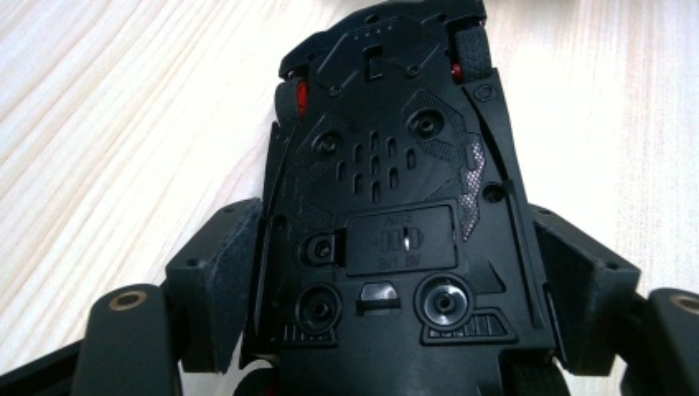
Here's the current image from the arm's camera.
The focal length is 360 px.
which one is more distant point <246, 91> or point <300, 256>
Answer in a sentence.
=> I'd go with point <246, 91>.
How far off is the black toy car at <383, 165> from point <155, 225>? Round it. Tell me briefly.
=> About 0.09 m apart.
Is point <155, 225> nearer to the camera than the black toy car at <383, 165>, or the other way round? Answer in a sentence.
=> The black toy car at <383, 165> is the nearer one.
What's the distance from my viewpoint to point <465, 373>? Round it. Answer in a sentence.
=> It's roughly 0.06 m from the lens.
